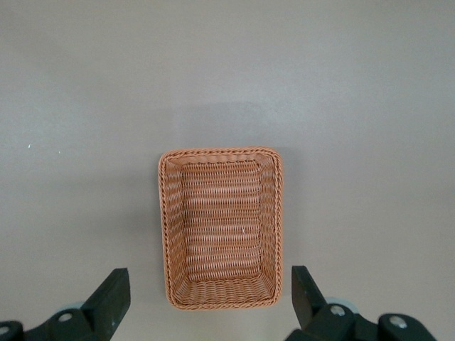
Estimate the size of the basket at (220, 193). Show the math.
Real span ≈ 33.0 cm
Opposite edges: (219, 148), (224, 308)
Apparent span = √((224 − 219)² + (308 − 148)²) = 160 px
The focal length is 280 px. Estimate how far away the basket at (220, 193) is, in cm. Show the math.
Distance = focal length × real span ÷ apparent span = 280 × 33.0 ÷ 160 = 57.8 cm
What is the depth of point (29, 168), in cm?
59.4
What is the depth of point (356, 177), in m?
0.605
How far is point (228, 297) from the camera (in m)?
0.587
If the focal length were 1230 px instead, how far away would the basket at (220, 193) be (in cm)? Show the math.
Distance = focal length × real span ÷ apparent span = 1230 × 33.0 ÷ 160 = 253.7 cm
